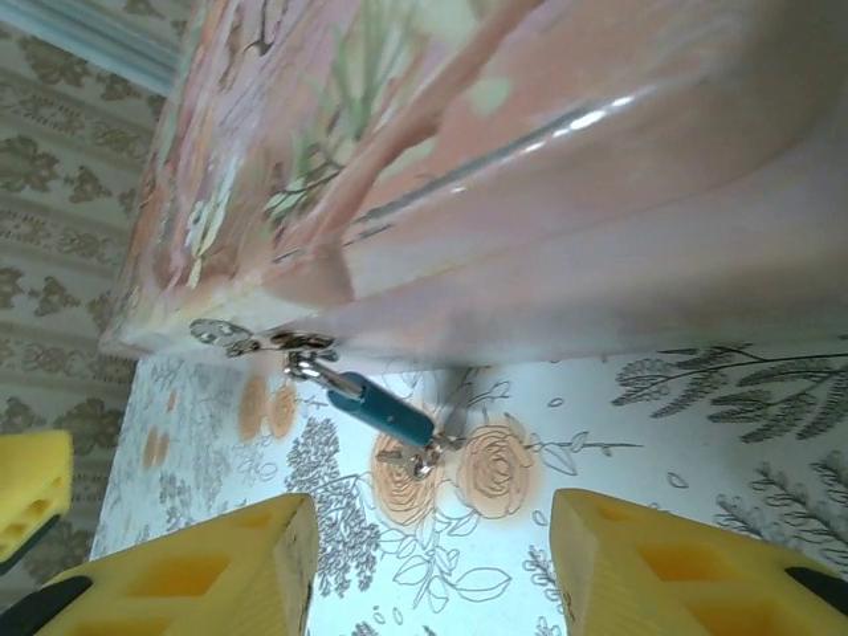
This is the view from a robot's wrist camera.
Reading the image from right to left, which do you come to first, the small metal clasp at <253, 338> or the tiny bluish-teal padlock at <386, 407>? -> The tiny bluish-teal padlock.
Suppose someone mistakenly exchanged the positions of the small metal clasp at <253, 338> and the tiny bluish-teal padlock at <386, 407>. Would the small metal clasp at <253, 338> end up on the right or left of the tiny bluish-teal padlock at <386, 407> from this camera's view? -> Right.
